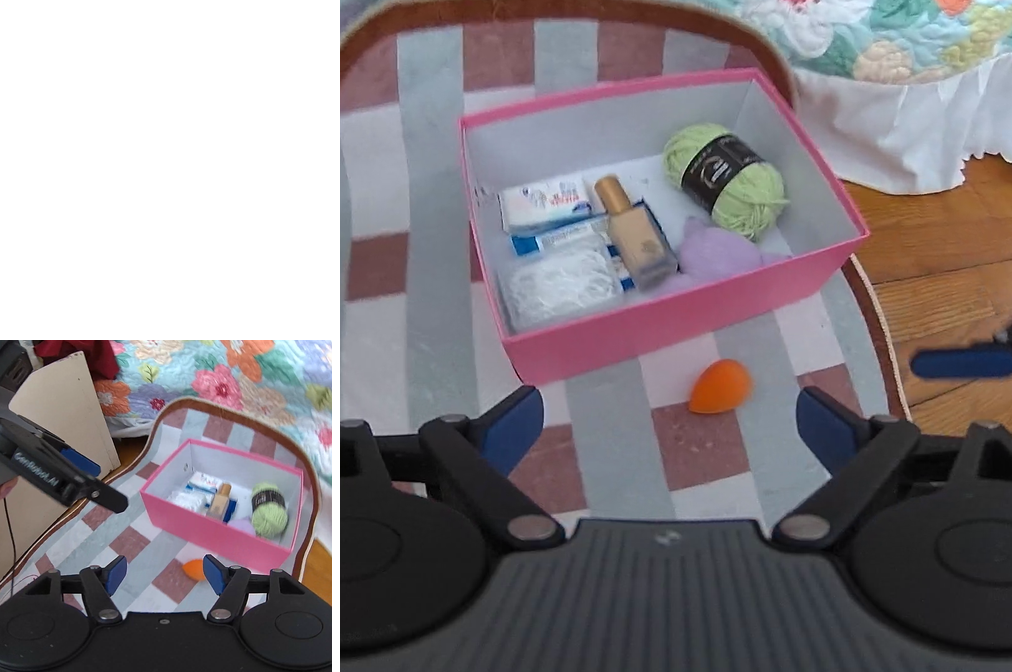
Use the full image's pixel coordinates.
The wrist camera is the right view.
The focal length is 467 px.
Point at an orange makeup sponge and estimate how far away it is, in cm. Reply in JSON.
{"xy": [718, 386], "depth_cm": 35.2}
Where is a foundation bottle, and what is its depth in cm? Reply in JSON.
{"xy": [633, 240], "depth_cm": 38.3}
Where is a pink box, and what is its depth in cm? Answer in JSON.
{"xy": [680, 324], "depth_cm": 34.9}
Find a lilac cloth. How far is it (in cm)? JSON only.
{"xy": [717, 258], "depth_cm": 39.2}
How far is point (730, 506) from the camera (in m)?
0.34
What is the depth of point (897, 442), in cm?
8.4
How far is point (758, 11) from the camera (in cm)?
37.7
